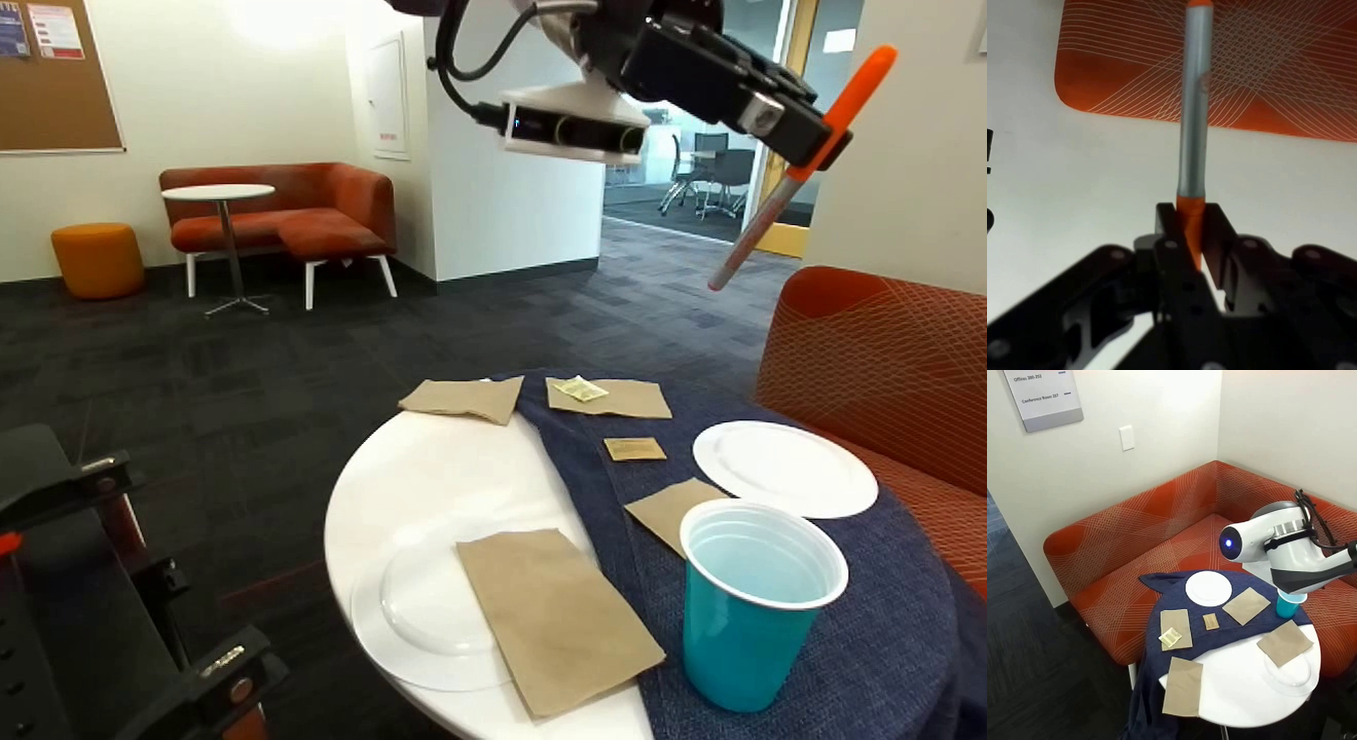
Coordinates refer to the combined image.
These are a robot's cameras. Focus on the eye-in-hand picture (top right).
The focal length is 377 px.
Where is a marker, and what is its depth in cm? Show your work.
Location: (1194, 133)
Endpoints: (1180, 134), (1206, 135)
Span in pixels = sqrt((1206 - 1180)^2 + (135 - 134)^2) = 26 px
Actual span: about 1.1 cm
Distance from the camera = focal length * actual span / span in pixels = 377 * 1.1 / 26 = 16.0 cm
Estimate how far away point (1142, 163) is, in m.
1.02
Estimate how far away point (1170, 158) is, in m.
1.02
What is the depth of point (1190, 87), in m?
0.15
